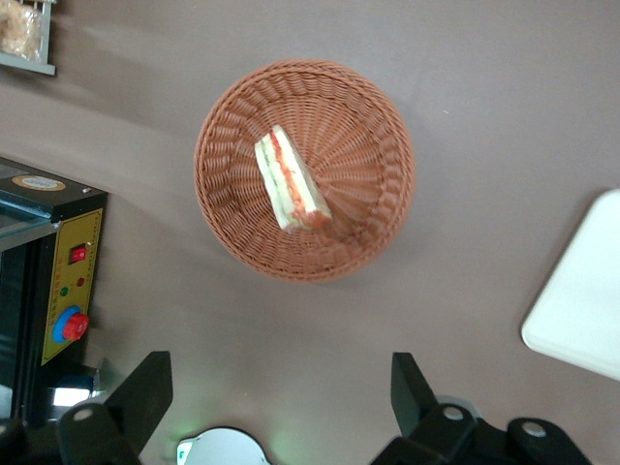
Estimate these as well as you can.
1. I'd like the distance from the camera to pixel (405, 199). In millimetres, please. A rough figure will do. Just the number.
496
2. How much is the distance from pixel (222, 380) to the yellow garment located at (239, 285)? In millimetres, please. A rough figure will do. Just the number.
No yellow garment in view
3. How far is the tray located at (581, 301) from pixel (171, 139)? In millimetres, please. A rough figure will do. Just the number.
661
4. Pixel (336, 67) to pixel (165, 222), how far? In millimetres, please. A rough figure will do. Just the number.
346
